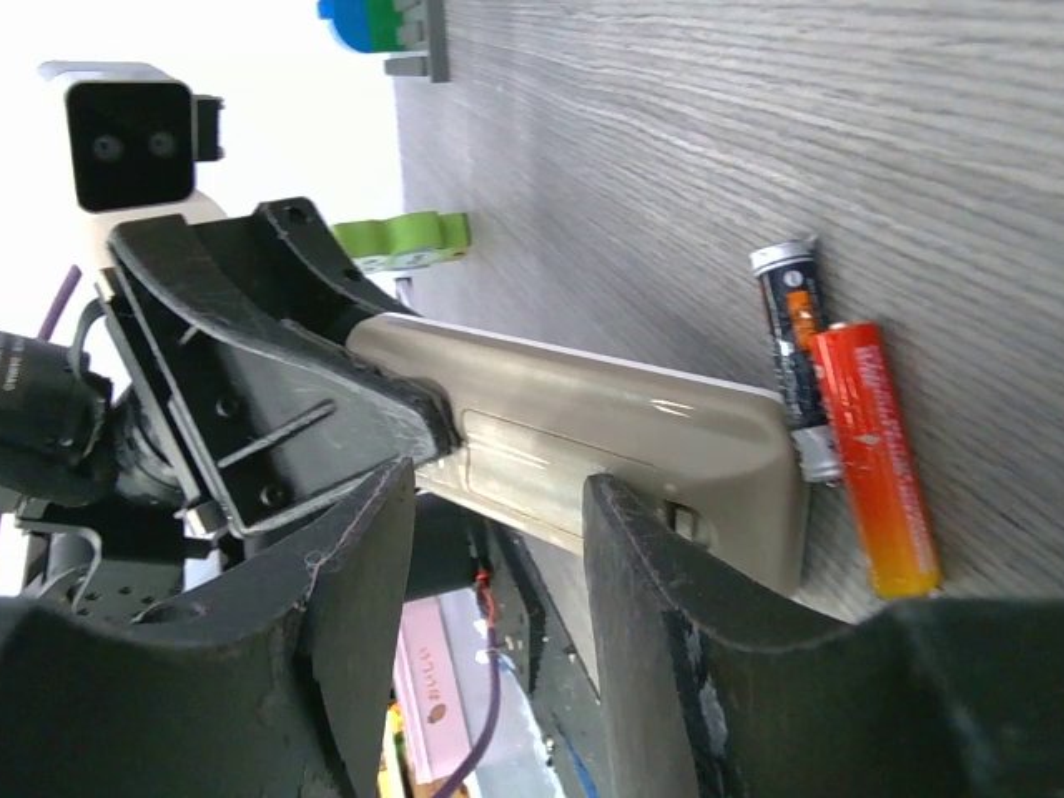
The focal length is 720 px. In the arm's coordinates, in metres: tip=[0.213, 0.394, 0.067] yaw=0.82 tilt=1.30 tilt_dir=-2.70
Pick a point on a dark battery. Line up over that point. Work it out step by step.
Dark battery: pixel (783, 261)
Where the gripper would land: (731, 441)
Offset right in the image ≈ 0.014 m
Offset up in the image ≈ 0.048 m
Image right, in the arm's axes = (cos(yaw), sin(yaw)) = (cos(0.82), sin(0.82)) = (0.682, 0.731)
Image up, in the arm's axes = (-sin(yaw), cos(yaw)) = (-0.731, 0.682)
Move = offset right × image right + offset up × image up = 0.014 × (0.682, 0.731) + 0.048 × (-0.731, 0.682) = (-0.026, 0.043) m
New position = tip + move = (0.213, 0.394) + (-0.026, 0.043) = (0.187, 0.437) m
Distance to move = √((-0.026)² + 0.043²) = 0.050 m
Already lined up (within 0.02 m)? 0.050 ≥ 0.02, so no
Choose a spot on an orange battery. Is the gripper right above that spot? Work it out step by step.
Orange battery: pixel (852, 366)
Where the gripper would land: (731, 441)
Offset right in the image ≈ 0.036 m
Offset up in the image ≈ 0.038 m
Image right, in the arm's axes = (cos(yaw), sin(yaw)) = (cos(0.82), sin(0.82)) = (0.682, 0.731)
Image up, in the arm's axes = (-sin(yaw), cos(yaw)) = (-0.731, 0.682)
Move = offset right × image right + offset up × image up = 0.036 × (0.682, 0.731) + 0.038 × (-0.731, 0.682) = (-0.003, 0.052) m
New position = tip + move = (0.213, 0.394) + (-0.003, 0.052) = (0.210, 0.446) m
Distance to move = √((-0.003)² + 0.052²) = 0.052 m
Lined up (within 0.02 m)? 0.052 ≥ 0.02, so no
